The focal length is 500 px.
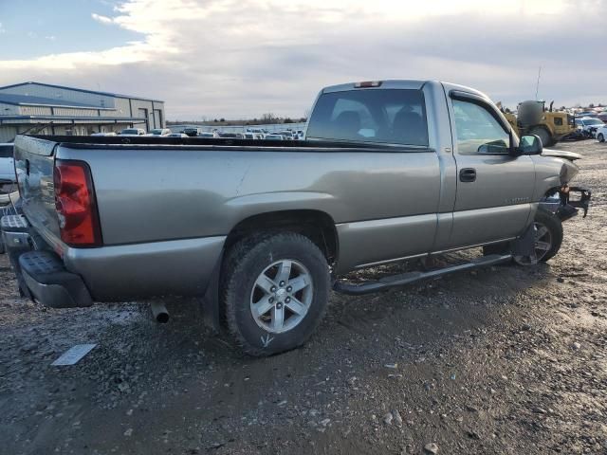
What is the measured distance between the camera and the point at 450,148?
436 centimetres

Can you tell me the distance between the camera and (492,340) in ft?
12.8

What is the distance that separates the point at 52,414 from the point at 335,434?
1.67 m

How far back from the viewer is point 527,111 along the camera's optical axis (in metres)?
30.7

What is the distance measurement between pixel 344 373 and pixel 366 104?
274 cm

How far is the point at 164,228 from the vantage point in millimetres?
2975

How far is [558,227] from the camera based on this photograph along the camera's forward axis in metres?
5.73

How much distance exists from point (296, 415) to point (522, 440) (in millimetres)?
1249

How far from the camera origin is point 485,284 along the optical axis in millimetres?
5203

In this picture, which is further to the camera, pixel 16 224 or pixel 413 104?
pixel 413 104

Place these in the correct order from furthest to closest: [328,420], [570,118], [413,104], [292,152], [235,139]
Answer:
[570,118] → [235,139] → [413,104] → [292,152] → [328,420]

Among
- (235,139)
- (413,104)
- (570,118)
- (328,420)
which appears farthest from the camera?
(570,118)

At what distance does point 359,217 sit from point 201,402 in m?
1.74

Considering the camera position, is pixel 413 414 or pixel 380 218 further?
pixel 380 218

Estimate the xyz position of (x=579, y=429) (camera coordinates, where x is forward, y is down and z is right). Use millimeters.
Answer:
(2803, 1137, 1552)

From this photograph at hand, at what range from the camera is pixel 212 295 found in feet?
10.9

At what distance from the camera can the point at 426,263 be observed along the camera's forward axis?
16.0ft

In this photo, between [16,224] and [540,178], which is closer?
[16,224]

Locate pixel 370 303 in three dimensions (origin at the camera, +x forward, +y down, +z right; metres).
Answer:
(4.68, 0.72, 0.63)

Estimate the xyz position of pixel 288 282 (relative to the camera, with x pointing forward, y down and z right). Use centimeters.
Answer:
(358, 40, -11)

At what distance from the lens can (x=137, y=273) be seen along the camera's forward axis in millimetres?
2965

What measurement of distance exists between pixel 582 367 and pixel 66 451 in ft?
10.9

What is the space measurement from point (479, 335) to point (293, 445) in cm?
201
